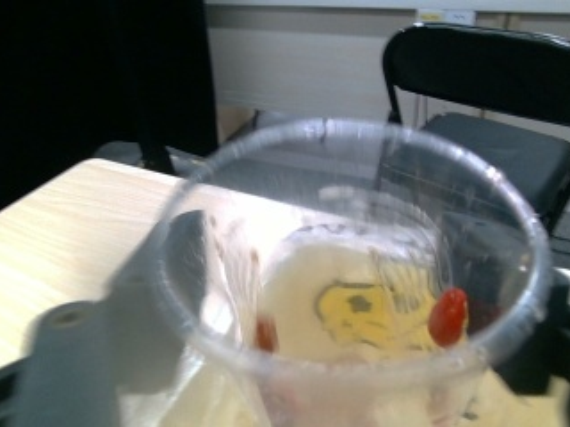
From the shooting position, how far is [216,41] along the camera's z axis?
1717mm

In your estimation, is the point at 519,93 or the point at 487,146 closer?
the point at 519,93

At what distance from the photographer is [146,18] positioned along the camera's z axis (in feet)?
3.496

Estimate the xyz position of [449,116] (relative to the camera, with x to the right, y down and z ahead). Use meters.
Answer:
(0.505, -0.297, 1.180)

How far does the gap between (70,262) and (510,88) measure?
806 millimetres

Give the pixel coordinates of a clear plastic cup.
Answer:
[355, 267]

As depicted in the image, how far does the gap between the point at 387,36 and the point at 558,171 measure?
2.538 feet

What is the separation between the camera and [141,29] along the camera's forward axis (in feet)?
3.490

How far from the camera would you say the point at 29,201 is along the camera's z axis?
1.779 ft

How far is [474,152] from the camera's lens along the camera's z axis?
1.013 metres

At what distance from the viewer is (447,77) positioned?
2.700 ft

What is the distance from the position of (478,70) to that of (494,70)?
31 millimetres

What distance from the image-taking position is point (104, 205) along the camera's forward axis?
0.524m

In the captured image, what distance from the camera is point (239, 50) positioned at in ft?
5.548

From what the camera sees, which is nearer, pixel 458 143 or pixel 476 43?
pixel 476 43

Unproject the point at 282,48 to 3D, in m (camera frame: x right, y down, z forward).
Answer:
(-0.011, -0.684, 1.602)

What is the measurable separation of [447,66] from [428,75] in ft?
0.172

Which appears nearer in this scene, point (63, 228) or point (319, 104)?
point (63, 228)
